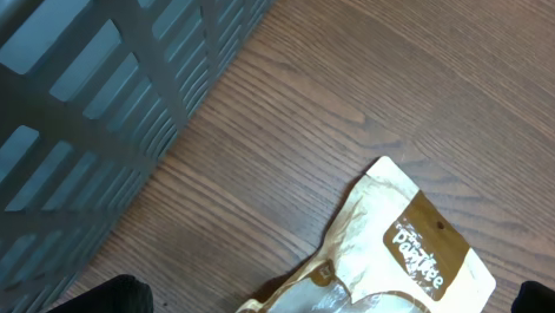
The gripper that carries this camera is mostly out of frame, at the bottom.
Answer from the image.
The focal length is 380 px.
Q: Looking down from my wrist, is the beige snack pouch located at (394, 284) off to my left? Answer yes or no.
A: no
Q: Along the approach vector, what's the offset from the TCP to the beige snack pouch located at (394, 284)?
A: roughly 15.2 cm
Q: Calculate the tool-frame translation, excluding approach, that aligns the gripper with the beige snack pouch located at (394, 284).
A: right 5.0 cm, down 14.1 cm
